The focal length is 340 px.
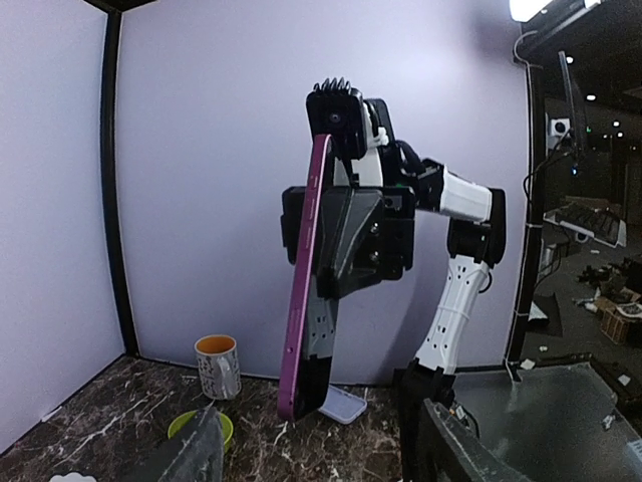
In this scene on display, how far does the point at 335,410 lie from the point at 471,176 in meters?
0.545

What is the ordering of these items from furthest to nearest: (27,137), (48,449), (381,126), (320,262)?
(27,137), (48,449), (381,126), (320,262)

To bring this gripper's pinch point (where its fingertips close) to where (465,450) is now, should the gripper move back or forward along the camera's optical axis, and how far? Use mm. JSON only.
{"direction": "back", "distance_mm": 30}

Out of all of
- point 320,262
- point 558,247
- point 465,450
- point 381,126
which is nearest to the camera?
point 465,450

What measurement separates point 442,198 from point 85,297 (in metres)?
0.812

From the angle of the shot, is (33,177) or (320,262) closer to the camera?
(320,262)

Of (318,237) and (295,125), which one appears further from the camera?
(295,125)

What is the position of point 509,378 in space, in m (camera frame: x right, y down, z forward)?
(0.461, 0.318, 0.677)

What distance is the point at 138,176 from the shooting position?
0.780m

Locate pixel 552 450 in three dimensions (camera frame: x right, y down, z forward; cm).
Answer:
(42.8, 37.1, 43.3)

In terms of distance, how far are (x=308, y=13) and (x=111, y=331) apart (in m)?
0.929

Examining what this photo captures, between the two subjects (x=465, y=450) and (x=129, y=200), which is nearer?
(x=465, y=450)

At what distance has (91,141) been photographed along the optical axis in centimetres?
72.3

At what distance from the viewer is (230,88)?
2.288 ft

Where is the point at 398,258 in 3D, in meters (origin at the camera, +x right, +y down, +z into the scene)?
(0.060, 0.011, 0.234)

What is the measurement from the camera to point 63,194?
645mm

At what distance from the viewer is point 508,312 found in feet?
2.308

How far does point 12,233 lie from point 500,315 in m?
1.068

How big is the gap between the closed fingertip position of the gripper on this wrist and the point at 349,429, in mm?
571

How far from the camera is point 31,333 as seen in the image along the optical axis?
536mm

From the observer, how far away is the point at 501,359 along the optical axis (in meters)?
0.731

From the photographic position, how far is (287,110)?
0.689 metres

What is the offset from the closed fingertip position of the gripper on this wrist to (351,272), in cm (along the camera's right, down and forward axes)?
(2.1, -3.6, 11.7)

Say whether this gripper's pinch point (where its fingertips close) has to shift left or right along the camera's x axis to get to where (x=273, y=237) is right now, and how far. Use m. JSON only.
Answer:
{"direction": "left", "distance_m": 0.089}

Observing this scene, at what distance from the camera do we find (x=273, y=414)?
626mm

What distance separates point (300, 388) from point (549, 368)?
836mm

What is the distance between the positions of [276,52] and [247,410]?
29.52 inches
